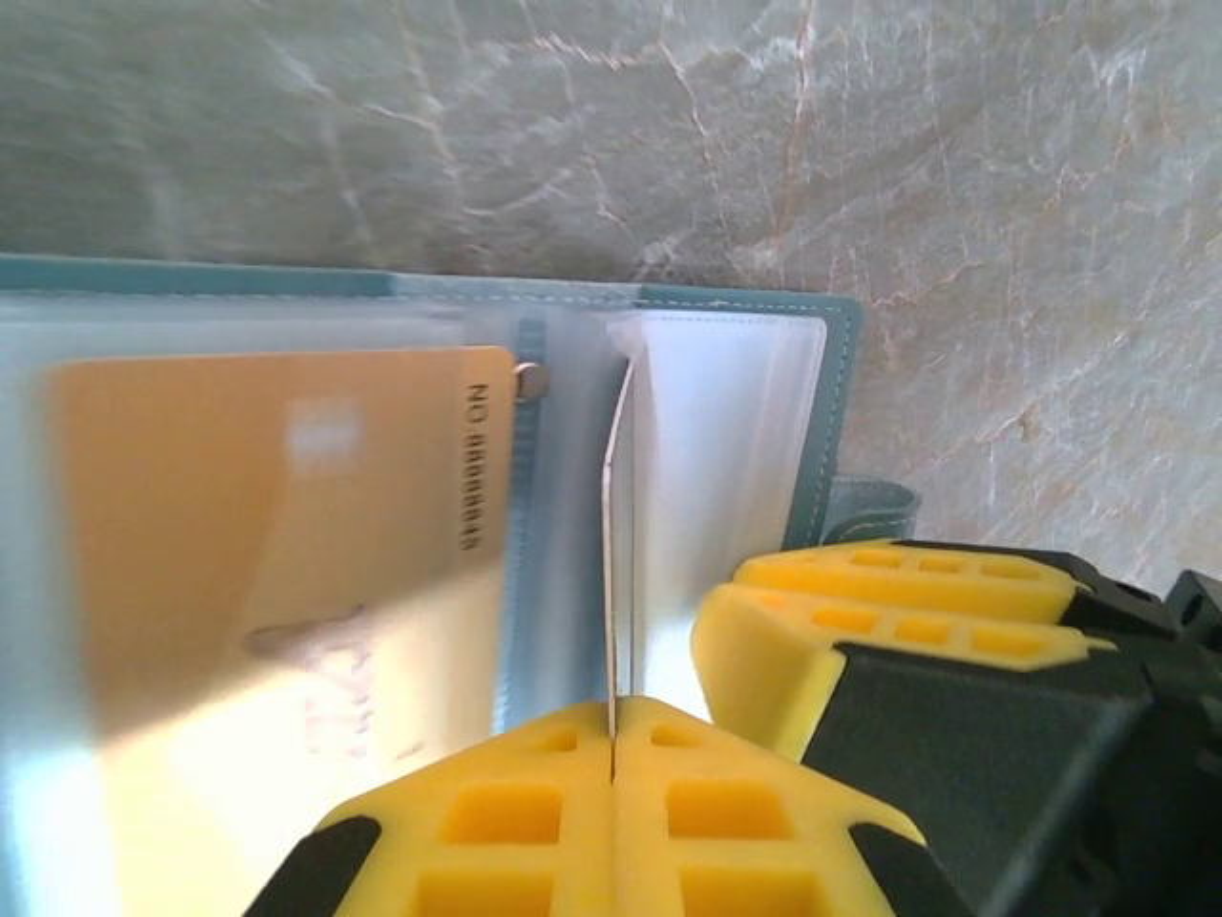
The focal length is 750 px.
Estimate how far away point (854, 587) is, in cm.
14.5
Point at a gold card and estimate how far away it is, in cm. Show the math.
Position in the image: (287, 516)
Endpoints: (83, 640), (497, 626)
Size in pixels = sqrt((497 - 83)^2 + (640 - 626)^2) = 414 px
Real size: about 5.4 cm
Distance from the camera = focal length * real size / size in pixels = 750 * 5.4 / 414 = 9.8 cm
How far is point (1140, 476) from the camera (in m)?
0.313
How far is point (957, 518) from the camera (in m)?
0.224
